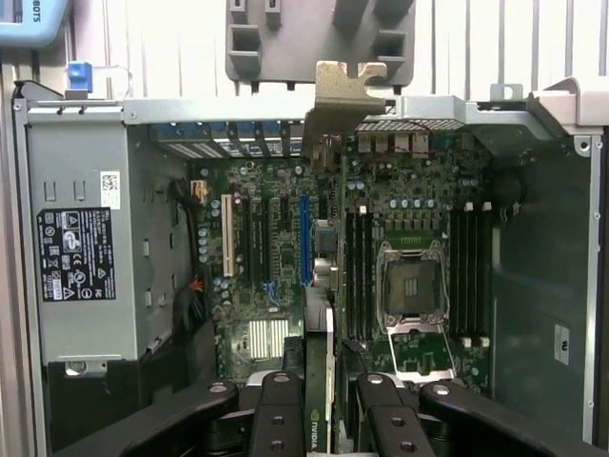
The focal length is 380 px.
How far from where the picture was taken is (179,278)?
0.365 m

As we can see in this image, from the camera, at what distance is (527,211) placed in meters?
0.352

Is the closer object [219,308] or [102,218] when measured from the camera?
[102,218]

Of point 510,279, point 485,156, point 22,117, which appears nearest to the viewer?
point 22,117

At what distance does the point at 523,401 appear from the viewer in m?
0.358

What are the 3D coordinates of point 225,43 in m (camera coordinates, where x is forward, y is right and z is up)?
(0.414, -0.086, 0.211)

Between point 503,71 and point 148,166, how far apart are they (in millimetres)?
398

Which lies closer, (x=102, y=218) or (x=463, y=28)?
(x=102, y=218)

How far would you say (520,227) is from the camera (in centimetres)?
36.4

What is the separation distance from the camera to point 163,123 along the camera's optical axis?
0.279 m

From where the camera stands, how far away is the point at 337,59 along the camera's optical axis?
0.412 metres

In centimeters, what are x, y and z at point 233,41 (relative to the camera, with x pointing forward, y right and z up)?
(37.1, -7.0, 19.1)

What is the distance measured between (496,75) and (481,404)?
43.7 cm

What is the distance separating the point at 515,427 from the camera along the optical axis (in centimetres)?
8.2

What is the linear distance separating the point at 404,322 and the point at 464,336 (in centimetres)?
6.9

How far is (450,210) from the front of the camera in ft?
1.340

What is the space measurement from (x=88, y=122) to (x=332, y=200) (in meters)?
0.237
